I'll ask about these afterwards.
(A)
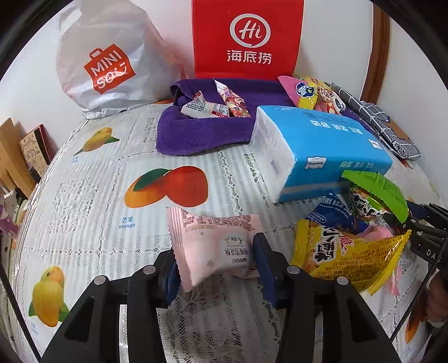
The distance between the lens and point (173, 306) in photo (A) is 4 inches.
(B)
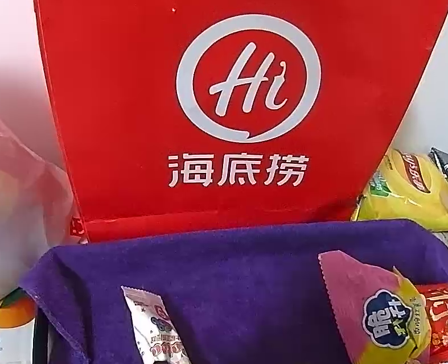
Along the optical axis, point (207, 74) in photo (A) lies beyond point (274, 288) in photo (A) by 9 inches.
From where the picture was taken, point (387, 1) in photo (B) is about 7 inches away.
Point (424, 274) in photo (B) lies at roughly 11 inches from the camera.
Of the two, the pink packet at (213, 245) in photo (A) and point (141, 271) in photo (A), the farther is the pink packet at (213, 245) in photo (A).
